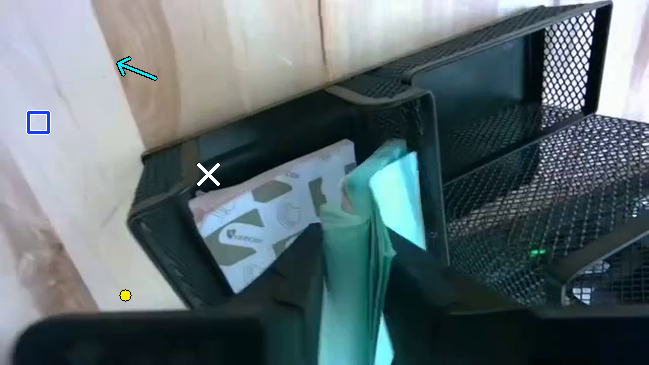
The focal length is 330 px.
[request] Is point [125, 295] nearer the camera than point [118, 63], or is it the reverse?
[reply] point [118, 63]
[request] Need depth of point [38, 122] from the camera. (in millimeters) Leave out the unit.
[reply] 121
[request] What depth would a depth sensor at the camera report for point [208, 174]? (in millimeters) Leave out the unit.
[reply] 141
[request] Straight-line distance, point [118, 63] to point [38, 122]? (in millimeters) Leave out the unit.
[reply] 36
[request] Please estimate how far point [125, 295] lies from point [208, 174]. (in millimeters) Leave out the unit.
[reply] 76
